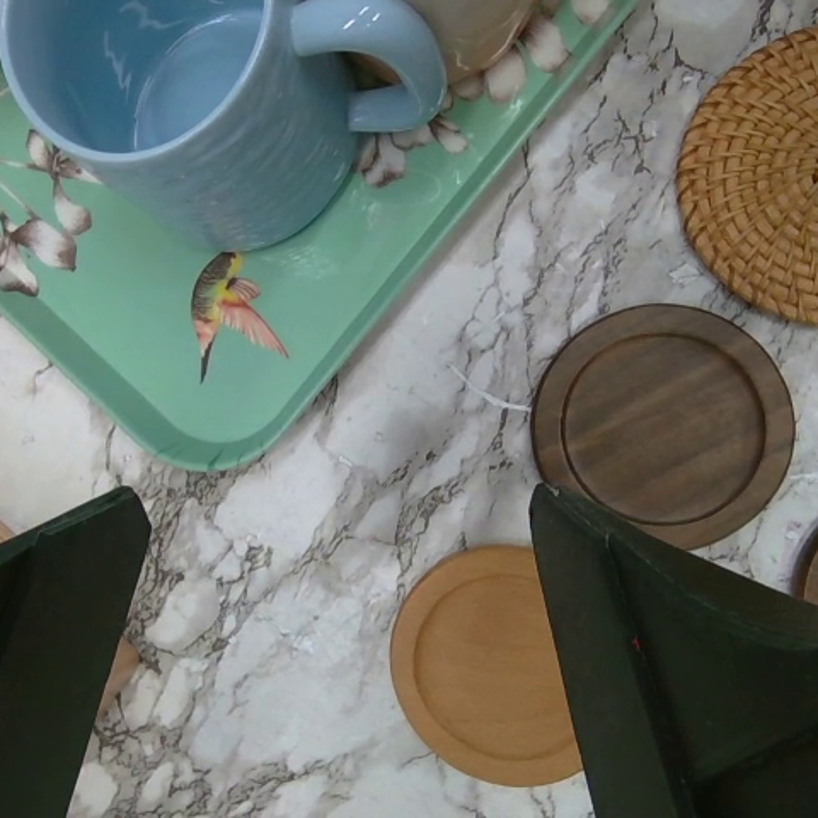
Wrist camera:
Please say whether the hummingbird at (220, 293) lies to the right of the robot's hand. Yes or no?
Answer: No
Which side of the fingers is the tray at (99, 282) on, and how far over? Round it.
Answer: Left: 4 inches
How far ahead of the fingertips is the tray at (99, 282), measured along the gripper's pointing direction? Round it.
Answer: 6 inches
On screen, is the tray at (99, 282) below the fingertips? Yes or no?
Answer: No
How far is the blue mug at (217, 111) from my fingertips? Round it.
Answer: 5 inches
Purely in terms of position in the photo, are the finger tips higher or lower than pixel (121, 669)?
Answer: Higher
